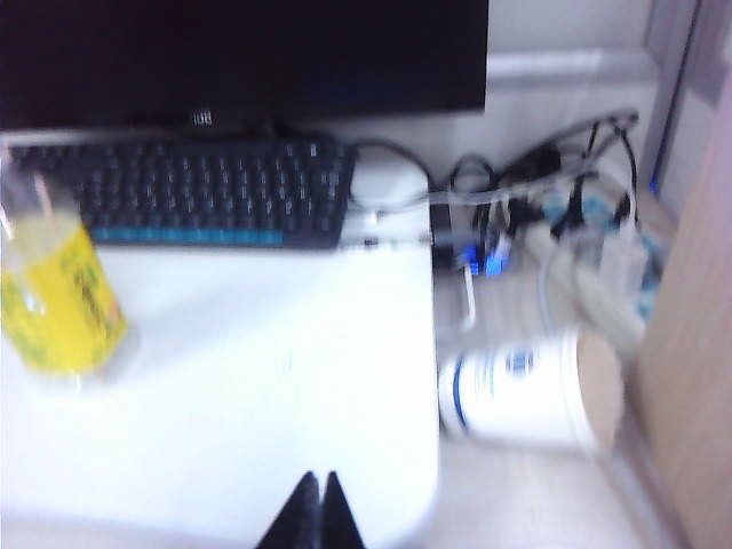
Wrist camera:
- I'm curious how wide the white cup is. No need to be exact.
- Best guess: 6 centimeters.
- What depth would a depth sensor at the camera report for the white cup? No need to be exact.
- Estimated at 29 centimeters.
- Compute the real length of the white cup. No need to be exact.
- Around 11 centimeters, longest side.
